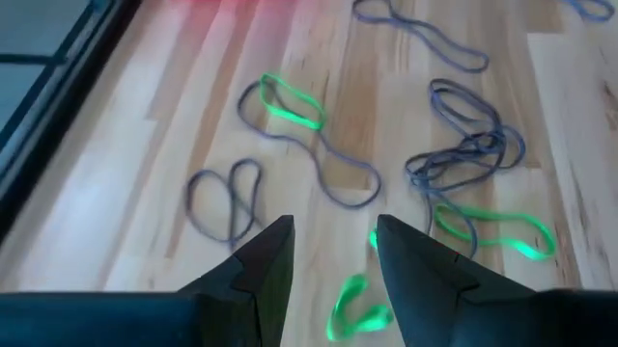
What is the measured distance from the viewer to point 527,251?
7.87 inches

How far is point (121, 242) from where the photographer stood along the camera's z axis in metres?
0.229

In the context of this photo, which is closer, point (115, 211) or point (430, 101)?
point (115, 211)

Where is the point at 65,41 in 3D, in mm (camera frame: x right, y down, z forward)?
(-1361, -745, 1713)

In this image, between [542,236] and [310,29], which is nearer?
[542,236]

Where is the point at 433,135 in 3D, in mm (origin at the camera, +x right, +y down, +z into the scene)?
(96, -32, 246)

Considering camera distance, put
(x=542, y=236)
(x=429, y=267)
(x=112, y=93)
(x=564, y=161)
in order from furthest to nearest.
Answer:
(x=112, y=93)
(x=564, y=161)
(x=542, y=236)
(x=429, y=267)

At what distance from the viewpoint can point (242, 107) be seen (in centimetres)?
27.6

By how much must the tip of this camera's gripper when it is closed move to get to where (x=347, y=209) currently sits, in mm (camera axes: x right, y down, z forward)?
(16, 5, 115)

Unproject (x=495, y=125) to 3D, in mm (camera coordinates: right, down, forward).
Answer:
(145, -40, 244)

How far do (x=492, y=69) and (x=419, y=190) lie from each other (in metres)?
0.137

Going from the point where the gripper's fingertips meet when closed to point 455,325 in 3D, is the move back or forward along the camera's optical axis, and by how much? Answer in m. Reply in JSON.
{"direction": "back", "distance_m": 0.049}

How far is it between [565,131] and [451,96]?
0.087 m

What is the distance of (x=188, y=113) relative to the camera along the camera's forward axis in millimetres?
278

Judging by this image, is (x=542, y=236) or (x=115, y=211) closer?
(x=542, y=236)

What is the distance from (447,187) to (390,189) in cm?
4.0

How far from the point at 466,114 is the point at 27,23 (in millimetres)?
2527

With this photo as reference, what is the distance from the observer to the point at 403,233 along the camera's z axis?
0.088 m

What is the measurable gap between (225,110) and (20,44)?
2.234 m

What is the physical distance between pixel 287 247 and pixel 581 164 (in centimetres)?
24.8

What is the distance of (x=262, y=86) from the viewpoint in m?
0.283

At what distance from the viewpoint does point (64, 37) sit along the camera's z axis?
173.3cm

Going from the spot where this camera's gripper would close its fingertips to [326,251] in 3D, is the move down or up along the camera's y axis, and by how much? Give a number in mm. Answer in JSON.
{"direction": "down", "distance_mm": 32}

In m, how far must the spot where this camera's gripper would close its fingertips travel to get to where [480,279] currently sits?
0.053

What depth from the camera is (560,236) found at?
0.203 m

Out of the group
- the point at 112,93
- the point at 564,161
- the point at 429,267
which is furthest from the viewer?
the point at 112,93

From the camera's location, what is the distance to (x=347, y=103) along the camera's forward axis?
26.7 cm
